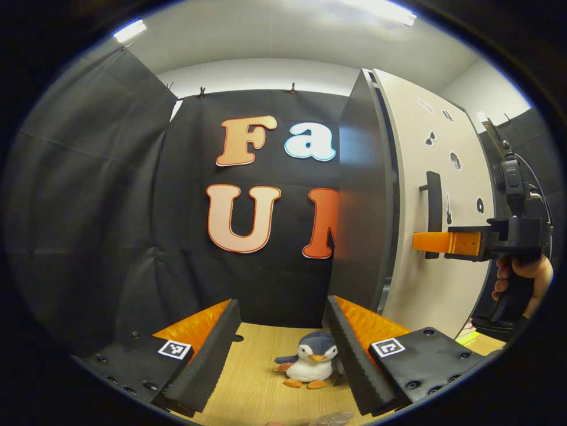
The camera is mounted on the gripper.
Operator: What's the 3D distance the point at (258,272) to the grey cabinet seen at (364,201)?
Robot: Roughly 530 millimetres.
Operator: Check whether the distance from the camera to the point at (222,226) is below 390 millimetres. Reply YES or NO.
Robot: NO.
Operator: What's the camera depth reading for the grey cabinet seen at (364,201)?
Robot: Roughly 375 millimetres.
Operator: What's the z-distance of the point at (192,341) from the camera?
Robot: Roughly 73 millimetres.
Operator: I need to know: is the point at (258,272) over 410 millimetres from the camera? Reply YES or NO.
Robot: YES.
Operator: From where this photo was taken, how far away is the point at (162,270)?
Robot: Roughly 696 millimetres.
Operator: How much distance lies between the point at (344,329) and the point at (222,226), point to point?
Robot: Roughly 713 millimetres.
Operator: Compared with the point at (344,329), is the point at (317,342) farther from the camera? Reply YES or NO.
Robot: YES.
